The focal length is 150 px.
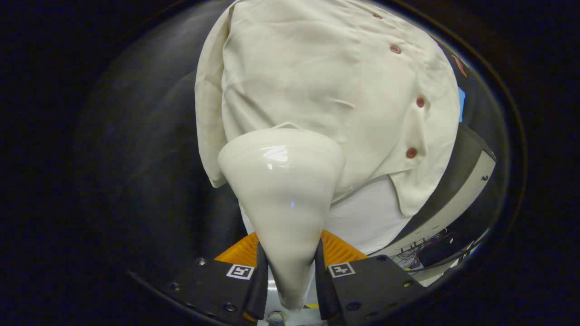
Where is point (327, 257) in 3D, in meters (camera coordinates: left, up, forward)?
(-0.022, -0.071, 0.078)

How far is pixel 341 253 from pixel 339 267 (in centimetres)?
2.4

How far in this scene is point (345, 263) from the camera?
6.2cm

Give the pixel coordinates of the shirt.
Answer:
[326,90]

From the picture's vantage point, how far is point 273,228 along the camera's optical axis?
91mm

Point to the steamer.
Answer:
[283, 190]

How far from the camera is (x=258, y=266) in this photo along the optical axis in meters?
0.069

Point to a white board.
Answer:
(362, 222)

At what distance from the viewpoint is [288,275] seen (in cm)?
8.3

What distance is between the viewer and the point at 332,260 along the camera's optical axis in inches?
2.92

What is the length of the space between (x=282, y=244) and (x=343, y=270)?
48 millimetres

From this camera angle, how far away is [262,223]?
0.309 feet

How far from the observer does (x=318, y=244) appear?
0.320ft

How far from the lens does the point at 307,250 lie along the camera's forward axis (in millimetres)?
89

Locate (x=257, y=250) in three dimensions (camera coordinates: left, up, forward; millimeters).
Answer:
(27, -72, 90)
